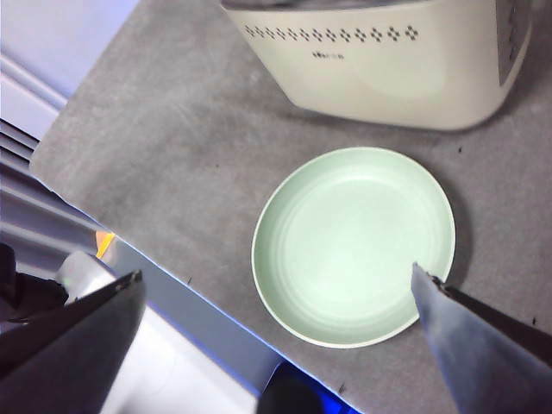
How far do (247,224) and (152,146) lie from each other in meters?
0.255

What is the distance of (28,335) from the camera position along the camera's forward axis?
0.276 feet

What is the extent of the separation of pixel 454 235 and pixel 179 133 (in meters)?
0.423

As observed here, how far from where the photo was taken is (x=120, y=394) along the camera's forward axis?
452 mm

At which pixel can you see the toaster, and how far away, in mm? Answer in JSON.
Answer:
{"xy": [388, 60], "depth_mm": 313}

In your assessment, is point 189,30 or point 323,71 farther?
point 189,30

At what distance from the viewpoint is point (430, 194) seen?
0.360 metres

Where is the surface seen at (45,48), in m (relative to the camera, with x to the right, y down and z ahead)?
(-0.736, -0.487, 1.207)

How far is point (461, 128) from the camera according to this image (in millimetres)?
369

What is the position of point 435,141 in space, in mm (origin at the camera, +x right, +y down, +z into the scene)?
(155, -65, 396)

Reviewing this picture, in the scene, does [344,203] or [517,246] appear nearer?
[517,246]

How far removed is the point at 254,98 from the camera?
55.2 centimetres

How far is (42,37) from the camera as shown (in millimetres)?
1184

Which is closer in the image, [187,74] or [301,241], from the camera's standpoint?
[301,241]

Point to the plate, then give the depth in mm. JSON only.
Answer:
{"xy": [285, 193], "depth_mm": 431}

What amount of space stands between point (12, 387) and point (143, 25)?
2.840ft

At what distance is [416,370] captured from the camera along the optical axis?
323 mm

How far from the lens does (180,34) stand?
2.354 ft

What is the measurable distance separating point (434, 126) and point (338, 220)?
0.430 ft
